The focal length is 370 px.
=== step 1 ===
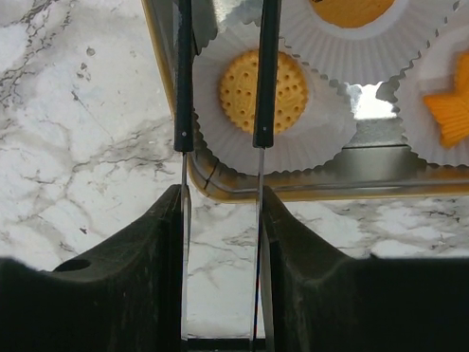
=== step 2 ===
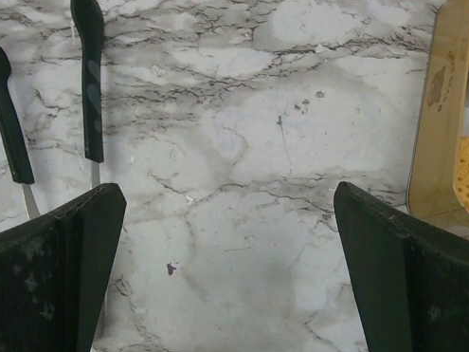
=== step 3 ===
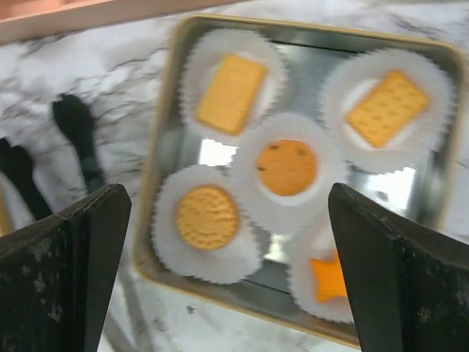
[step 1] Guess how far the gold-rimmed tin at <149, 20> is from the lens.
15.4 cm.
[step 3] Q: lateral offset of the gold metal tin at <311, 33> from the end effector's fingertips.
Right: 5.4 cm.
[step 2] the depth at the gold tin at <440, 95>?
23.0 cm.
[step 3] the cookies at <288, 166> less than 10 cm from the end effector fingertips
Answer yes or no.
No.
